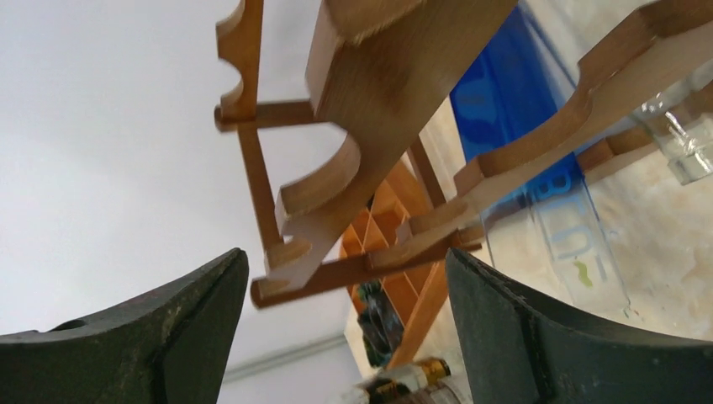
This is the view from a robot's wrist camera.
Which one is more in the foreground, the spot at pixel column 79, row 191 or the spot at pixel column 272, row 203?
Answer:
The spot at pixel column 272, row 203.
How far is it from the spot at pixel column 272, row 203 over to the spot at pixel column 694, row 245? Roughly is fine.
Answer:
339 mm.
what depth is the spot at pixel column 404, row 101 at
Roughly is fine.
Answer:
105 mm.
